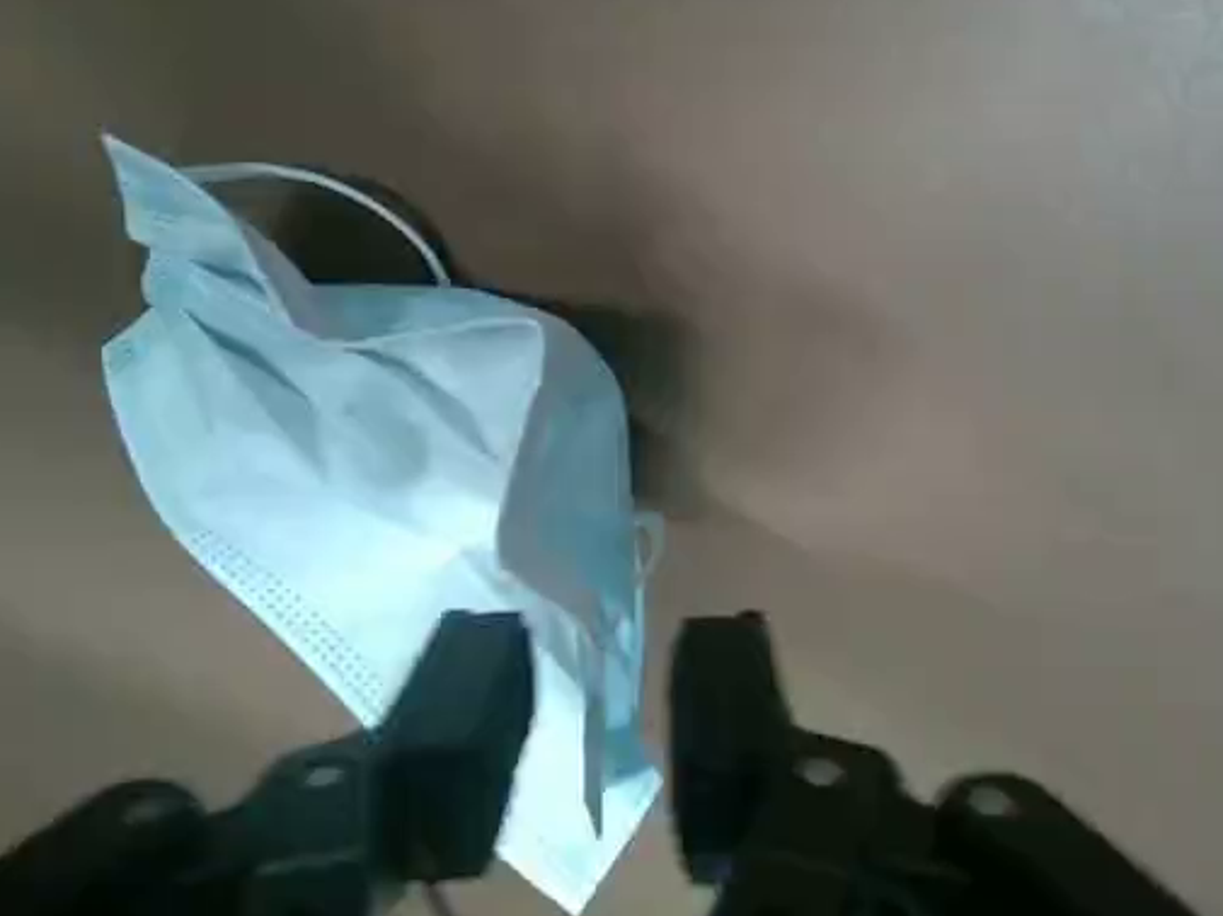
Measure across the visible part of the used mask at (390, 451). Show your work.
True span ≈ 12.8 cm
Opposite edges: (121, 191), (640, 693)
Apparent span = √((640 − 121)² + (693 − 191)²) = 722 px
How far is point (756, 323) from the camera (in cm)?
18.3
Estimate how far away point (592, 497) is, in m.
0.17
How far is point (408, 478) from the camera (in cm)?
20.0
